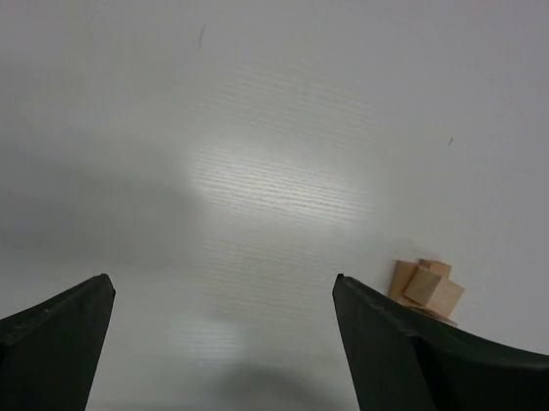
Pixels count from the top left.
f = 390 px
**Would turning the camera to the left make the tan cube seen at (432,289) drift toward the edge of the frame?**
Yes.

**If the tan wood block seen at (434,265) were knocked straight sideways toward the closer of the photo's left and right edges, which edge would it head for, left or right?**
Right.

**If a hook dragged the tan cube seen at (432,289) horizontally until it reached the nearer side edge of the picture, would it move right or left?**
Right.

